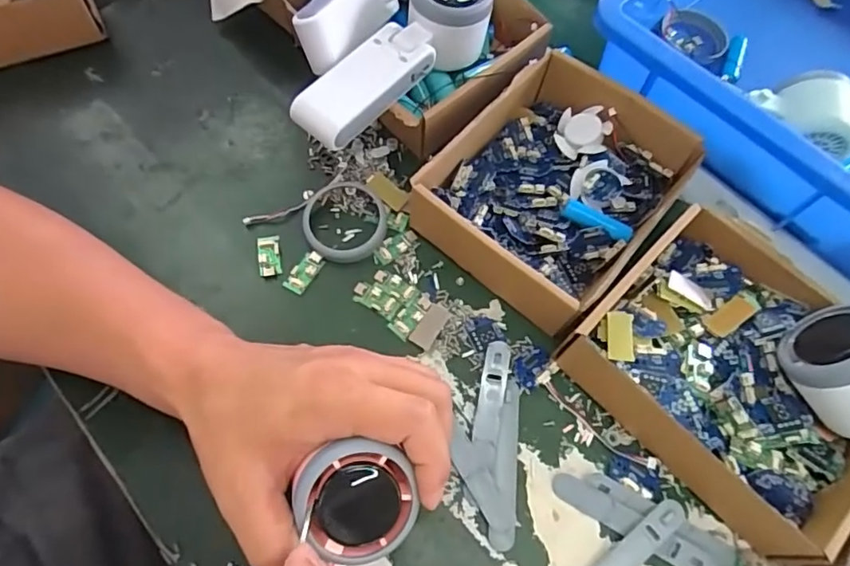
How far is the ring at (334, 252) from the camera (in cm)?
39.2
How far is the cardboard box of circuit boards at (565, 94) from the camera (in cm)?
38.3
